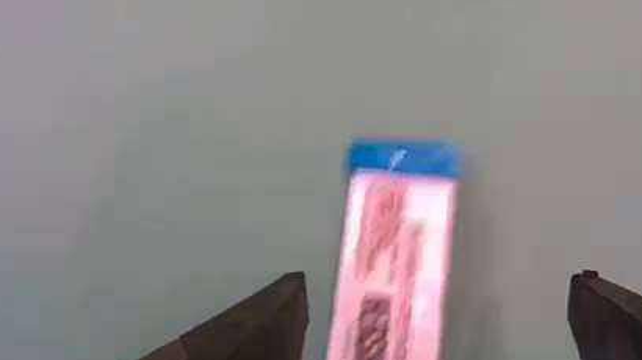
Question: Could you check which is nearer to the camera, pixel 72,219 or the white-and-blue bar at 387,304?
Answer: I'd say the white-and-blue bar at 387,304.

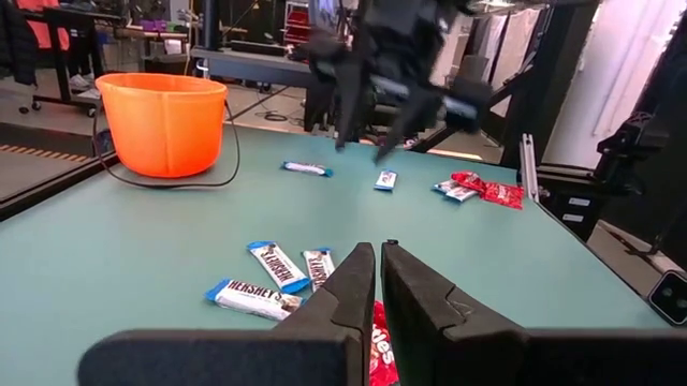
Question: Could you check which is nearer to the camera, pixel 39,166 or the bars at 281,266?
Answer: I'd say the bars at 281,266.

